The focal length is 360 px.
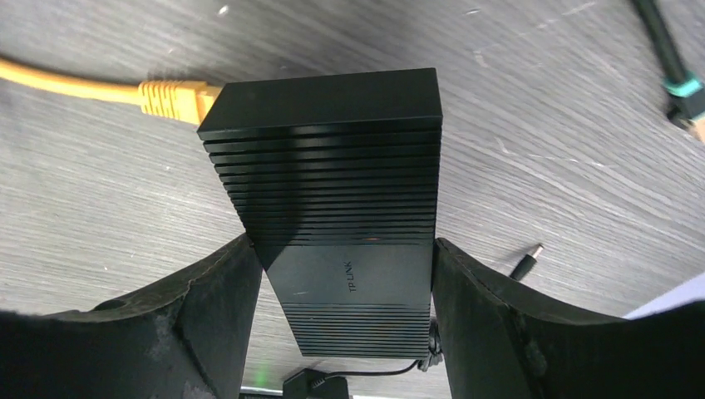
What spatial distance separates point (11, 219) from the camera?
16.8 cm

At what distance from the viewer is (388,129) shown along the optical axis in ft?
0.297

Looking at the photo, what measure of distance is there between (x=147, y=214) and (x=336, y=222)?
112mm

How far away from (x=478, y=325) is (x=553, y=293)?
8.68 inches

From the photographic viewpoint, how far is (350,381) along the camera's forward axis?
0.340 metres

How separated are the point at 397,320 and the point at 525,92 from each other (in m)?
0.115

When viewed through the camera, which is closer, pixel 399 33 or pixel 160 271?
pixel 399 33

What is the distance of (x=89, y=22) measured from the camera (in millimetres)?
118

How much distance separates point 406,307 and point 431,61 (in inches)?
4.00

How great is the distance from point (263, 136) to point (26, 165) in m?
0.127

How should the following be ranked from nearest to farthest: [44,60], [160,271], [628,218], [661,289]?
[44,60], [160,271], [628,218], [661,289]

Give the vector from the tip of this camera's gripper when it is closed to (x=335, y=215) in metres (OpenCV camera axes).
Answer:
(-0.003, -0.012, -0.033)

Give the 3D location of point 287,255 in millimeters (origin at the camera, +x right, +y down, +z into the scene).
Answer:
(-25, 20, 134)

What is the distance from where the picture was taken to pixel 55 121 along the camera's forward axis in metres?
0.139

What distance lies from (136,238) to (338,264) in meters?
0.119

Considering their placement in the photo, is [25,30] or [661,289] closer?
[25,30]

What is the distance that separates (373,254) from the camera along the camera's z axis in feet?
0.426

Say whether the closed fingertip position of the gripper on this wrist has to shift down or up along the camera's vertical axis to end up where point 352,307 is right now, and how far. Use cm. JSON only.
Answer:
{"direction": "down", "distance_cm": 3.0}

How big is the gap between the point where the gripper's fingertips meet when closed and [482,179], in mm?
85

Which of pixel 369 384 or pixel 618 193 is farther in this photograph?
pixel 369 384

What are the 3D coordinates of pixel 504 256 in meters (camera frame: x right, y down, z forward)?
(0.099, 0.037, 0.236)

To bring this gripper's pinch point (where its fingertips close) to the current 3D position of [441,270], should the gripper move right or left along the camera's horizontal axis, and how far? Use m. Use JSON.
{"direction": "right", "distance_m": 0.036}

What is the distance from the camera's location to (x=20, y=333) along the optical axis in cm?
4.4

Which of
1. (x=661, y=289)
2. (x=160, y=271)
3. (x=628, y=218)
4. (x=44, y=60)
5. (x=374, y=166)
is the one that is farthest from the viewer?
(x=661, y=289)

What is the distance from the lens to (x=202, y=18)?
12.1cm

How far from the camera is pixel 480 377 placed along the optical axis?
96 millimetres

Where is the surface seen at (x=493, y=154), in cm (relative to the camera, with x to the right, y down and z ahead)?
(6.9, -2.3, 17.7)
